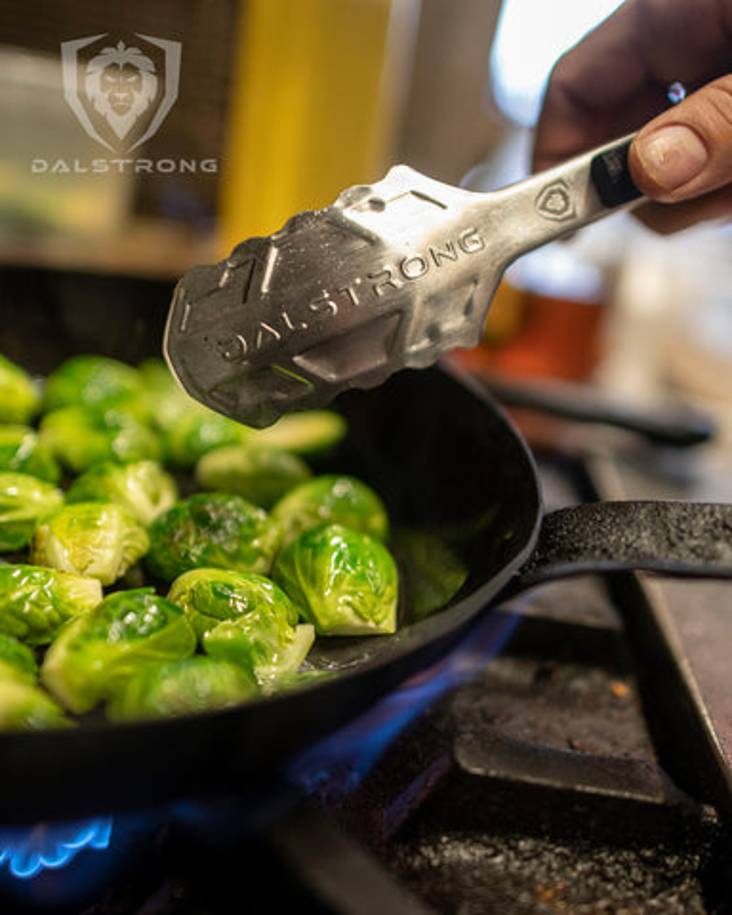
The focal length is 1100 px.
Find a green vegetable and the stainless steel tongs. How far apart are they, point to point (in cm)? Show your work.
Green vegetable: at (113, 647), depth ≈ 23.7 cm
Stainless steel tongs: at (370, 283), depth ≈ 24.6 cm
Difference in the image plane ≈ 9.7 cm
Depth difference = 24.6 - 23.7 = 0.9 cm
Straight-line distance = √(difference in the image plane² + depth difference²) = √(9.7² + 0.9²) = 9.7 cm
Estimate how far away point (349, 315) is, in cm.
24.8
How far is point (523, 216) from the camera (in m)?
0.25
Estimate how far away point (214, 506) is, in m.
0.29
